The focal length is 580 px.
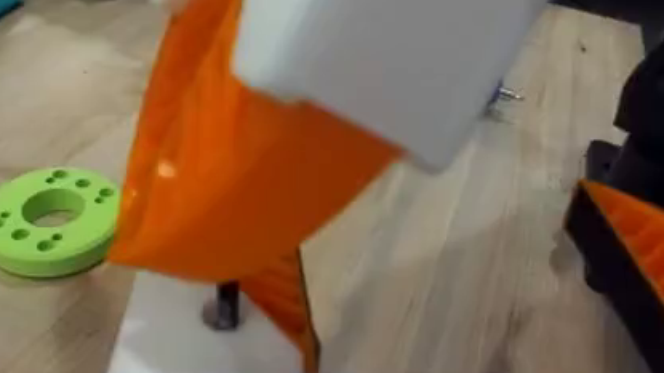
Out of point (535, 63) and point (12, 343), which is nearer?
point (12, 343)

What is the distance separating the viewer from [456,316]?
37.6 cm

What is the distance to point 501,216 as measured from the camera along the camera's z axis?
0.462m

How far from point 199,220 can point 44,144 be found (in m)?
0.393

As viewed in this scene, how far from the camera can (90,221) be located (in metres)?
0.361

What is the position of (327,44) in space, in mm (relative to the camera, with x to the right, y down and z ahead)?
(-1, -19, 79)

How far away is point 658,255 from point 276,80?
0.082m

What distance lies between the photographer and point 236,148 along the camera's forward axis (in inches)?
3.87

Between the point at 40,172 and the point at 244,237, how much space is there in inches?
13.10

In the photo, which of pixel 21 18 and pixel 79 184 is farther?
pixel 21 18

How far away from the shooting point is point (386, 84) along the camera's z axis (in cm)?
8.6

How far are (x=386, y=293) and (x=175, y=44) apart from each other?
267 millimetres

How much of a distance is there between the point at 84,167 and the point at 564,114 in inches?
18.30

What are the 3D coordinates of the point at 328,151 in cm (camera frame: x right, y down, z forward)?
(-0.1, -0.6, 9.5)

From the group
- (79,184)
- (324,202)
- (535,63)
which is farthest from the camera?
(535,63)

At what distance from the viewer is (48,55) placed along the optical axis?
0.552 metres

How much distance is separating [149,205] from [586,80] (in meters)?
0.657

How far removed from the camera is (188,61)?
0.475 feet

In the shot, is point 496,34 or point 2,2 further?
point 2,2

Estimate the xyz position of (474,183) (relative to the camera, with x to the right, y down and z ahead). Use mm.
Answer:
(118, -3, 491)

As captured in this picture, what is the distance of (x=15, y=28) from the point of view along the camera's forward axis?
1.920 ft

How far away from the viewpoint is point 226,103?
10.3cm

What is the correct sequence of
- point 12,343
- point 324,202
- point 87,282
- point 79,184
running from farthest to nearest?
point 79,184 → point 87,282 → point 12,343 → point 324,202
